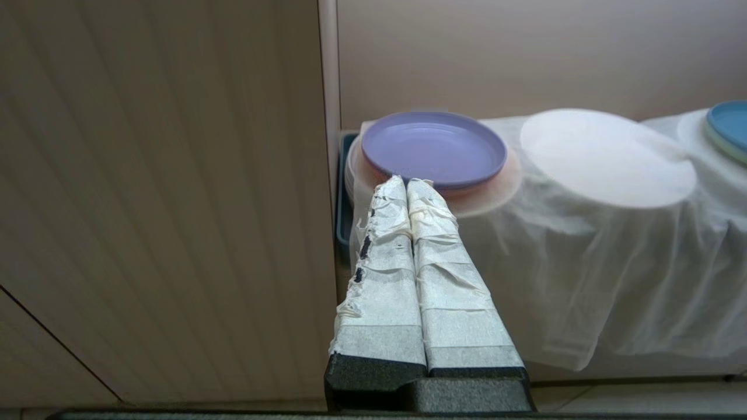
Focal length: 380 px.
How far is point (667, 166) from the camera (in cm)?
54.2
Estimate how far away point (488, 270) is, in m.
0.47
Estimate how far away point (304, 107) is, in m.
0.30
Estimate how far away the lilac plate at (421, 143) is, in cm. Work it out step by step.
True span ~ 19.1 cm
Opposite edges: (368, 128), (502, 167)
Span in the image = sqrt((502 - 368)**2 + (167 - 128)**2) = 140 px
Depth = focal length * true span / span in the image = 380 * 19.1 / 140 = 51.8 cm
